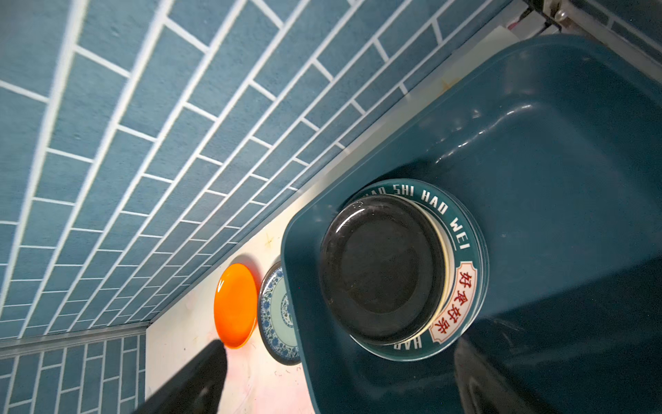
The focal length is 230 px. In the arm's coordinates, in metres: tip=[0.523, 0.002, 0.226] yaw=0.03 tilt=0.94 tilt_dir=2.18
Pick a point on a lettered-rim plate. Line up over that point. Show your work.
Lettered-rim plate: at (462, 251)
Spot straight below the gripper: (437, 313)
Offset right in the picture: about 0.028 m
Offset up in the picture: about 0.053 m
Picture right, in the arm's axes = (cos(yaw), sin(yaw)) = (cos(0.03), sin(0.03)) = (1.000, 0.030)
Picture up, in the arm's axes = (-sin(yaw), cos(yaw)) = (-0.030, 1.000)
Move = offset right * picture right + offset up * picture up = 0.028 * (1.000, 0.030) + 0.053 * (-0.030, 1.000) = (0.026, 0.054) m
Goal = tip + move = (0.523, 0.002) + (0.026, 0.054) = (0.549, 0.056) m
Length of the move = sqrt(0.026^2 + 0.054^2) = 0.060 m
Lined up before moving (within 0.02 m)? 0.060 >= 0.02, so no
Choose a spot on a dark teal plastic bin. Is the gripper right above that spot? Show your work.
Dark teal plastic bin: at (555, 161)
Spot straight below the gripper: (437, 313)
Offset right in the picture: about 0.112 m
Offset up in the picture: about 0.129 m
Picture right, in the arm's axes = (cos(yaw), sin(yaw)) = (cos(0.03), sin(0.03)) = (1.000, 0.030)
Picture up, in the arm's axes = (-sin(yaw), cos(yaw)) = (-0.030, 1.000)
Move = offset right * picture right + offset up * picture up = 0.112 * (1.000, 0.030) + 0.129 * (-0.030, 1.000) = (0.108, 0.132) m
Goal = tip + move = (0.523, 0.002) + (0.108, 0.132) = (0.631, 0.134) m
Length of the move = sqrt(0.108^2 + 0.132^2) = 0.171 m
Lined up (within 0.02 m)? 0.171 >= 0.02, so no
